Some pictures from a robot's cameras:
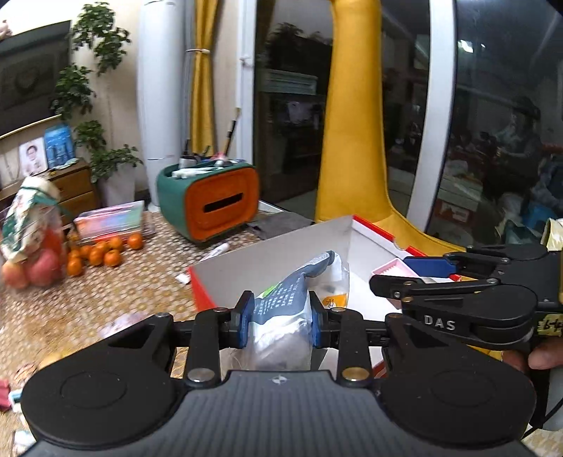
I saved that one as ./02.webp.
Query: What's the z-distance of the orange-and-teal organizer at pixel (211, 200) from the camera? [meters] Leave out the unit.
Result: 0.488
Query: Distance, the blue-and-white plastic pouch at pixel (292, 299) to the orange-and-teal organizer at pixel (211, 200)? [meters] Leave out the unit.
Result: 0.402
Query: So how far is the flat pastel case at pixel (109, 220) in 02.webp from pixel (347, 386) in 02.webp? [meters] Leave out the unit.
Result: 0.605
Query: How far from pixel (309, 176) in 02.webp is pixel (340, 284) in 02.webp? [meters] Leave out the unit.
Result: 2.231
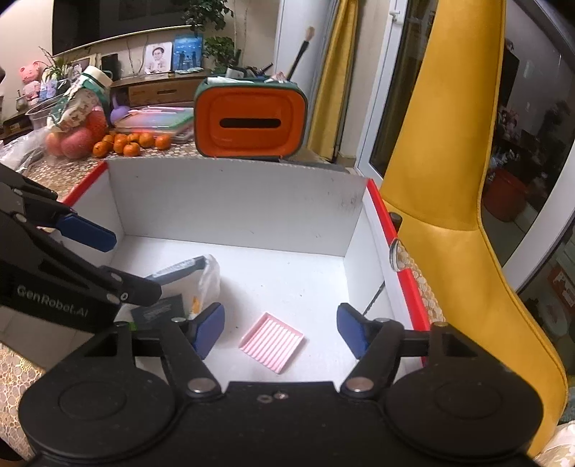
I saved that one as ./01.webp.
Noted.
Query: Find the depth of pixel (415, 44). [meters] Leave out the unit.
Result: 1.015
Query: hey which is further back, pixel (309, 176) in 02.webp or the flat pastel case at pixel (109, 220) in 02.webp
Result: pixel (309, 176) in 02.webp
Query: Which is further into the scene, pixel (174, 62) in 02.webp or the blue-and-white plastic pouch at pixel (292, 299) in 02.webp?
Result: pixel (174, 62) in 02.webp
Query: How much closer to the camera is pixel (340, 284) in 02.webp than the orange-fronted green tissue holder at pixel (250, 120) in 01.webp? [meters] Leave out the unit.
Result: 0.233
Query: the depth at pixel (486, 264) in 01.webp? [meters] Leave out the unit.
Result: 0.332
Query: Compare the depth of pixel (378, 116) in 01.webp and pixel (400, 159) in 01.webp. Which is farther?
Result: pixel (378, 116) in 01.webp
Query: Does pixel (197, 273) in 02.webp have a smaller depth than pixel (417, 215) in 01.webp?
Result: yes
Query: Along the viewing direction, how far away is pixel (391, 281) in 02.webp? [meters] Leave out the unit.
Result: 0.168
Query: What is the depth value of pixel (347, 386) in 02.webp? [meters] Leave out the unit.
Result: 0.056
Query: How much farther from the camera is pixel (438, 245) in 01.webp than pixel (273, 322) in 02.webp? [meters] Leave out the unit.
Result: 0.234
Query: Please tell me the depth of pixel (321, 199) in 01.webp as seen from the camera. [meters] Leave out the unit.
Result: 0.258
